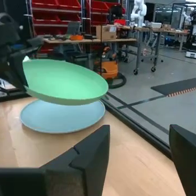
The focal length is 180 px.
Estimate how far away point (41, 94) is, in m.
0.386
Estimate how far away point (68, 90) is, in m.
0.502
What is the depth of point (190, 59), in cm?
530.9
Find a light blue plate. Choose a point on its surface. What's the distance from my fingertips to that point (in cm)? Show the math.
Where the fingertips would meet: at (138, 132), depth ≈ 10.9 cm
Light blue plate: at (62, 117), depth ≈ 55.9 cm
Ahead = object depth − fingertip depth = 55.9 − 10.9 = 45.0 cm
Right of the fingertips ≈ -19.2 cm
Down from the fingertips ≈ 3.2 cm
Total distance = √(ahead² + right² + down²) = √(45.0² + (-19.2)² + 3.2²) = 49.0 cm
